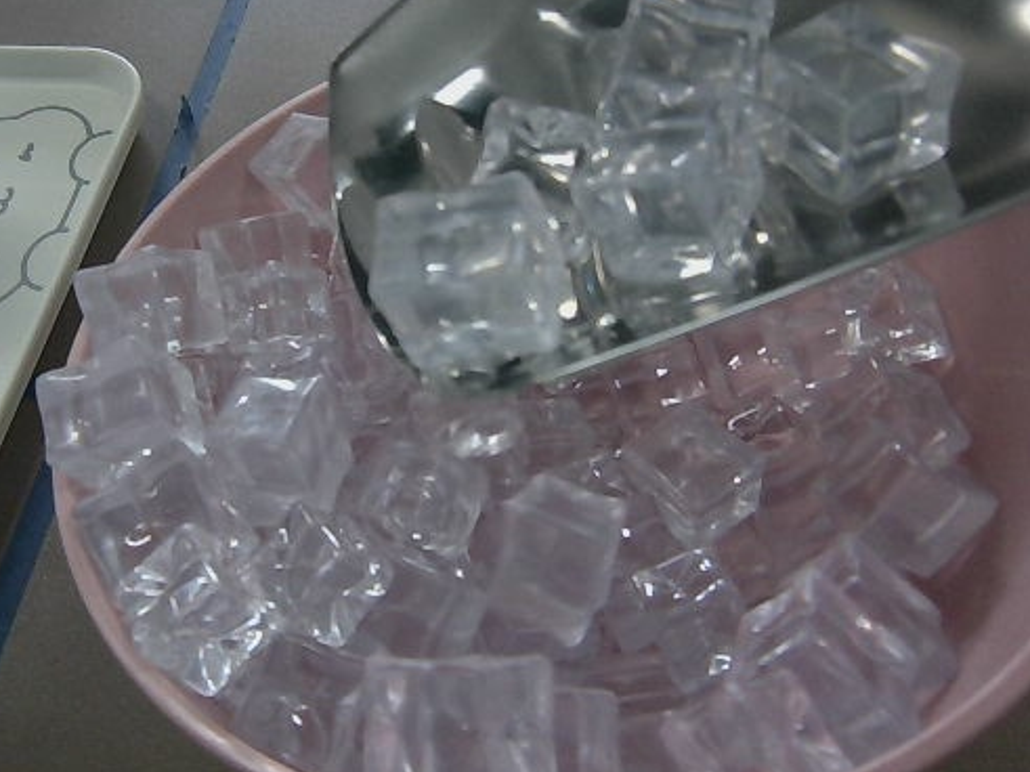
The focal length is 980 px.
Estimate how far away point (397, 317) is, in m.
0.182
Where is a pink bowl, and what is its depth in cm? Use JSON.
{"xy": [1001, 273], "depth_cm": 22.4}
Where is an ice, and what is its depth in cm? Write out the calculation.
Pixel: (456, 728)
Endpoints: (366, 734), (552, 734)
Apparent size = 552 − 366 = 186 px
True size ≈ 3.1 cm
Depth = focal length × true size ÷ apparent size = 980 × 3.1 ÷ 186 = 16.3 cm
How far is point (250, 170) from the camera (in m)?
0.246
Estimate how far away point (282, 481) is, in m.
0.199
